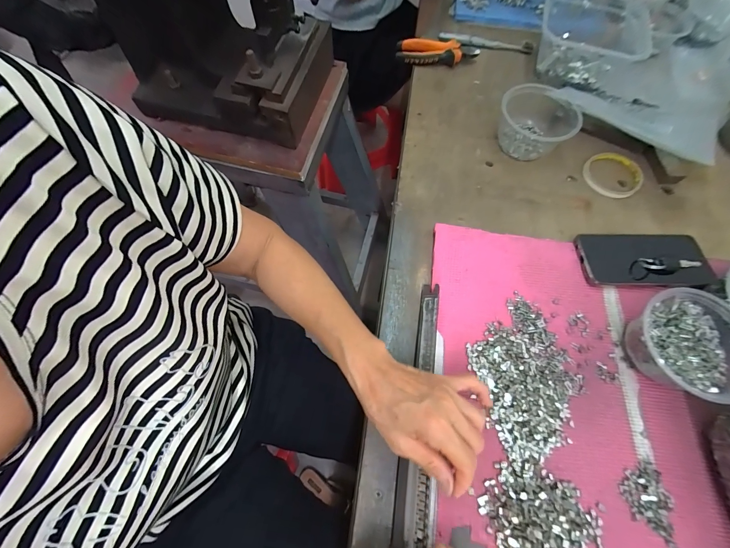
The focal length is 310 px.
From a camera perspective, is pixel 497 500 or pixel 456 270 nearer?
pixel 497 500

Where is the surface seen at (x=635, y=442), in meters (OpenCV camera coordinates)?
(0.288, 0.179, 0.329)

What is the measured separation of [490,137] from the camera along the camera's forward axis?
0.509 metres

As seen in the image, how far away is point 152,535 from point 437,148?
633 mm

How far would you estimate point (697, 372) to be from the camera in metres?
0.315

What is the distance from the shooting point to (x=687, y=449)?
329mm

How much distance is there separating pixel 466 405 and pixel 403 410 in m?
0.067

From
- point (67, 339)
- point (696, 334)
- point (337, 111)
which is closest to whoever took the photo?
point (67, 339)

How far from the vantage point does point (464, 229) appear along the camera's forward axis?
42.7 cm

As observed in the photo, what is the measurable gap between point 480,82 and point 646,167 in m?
0.305

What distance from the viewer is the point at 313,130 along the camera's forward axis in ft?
1.886

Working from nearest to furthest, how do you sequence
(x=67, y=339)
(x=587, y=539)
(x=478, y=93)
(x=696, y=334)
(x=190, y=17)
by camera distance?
(x=67, y=339)
(x=587, y=539)
(x=696, y=334)
(x=190, y=17)
(x=478, y=93)

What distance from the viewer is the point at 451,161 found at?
1.600 ft

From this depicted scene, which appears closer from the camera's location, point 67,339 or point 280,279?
point 67,339

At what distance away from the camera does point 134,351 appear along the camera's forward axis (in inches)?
8.55

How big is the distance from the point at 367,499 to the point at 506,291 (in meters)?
0.285

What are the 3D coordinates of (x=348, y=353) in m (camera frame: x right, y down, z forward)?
(-0.016, 0.077, 0.303)

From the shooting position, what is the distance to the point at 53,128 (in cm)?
16.1

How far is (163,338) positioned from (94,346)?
1.73 inches

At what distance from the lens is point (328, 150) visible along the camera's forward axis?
82.0cm

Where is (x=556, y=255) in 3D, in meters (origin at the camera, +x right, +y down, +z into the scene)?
(0.261, -0.025, 0.420)

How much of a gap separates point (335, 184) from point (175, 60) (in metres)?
0.726

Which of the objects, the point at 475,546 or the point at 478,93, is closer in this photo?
the point at 475,546
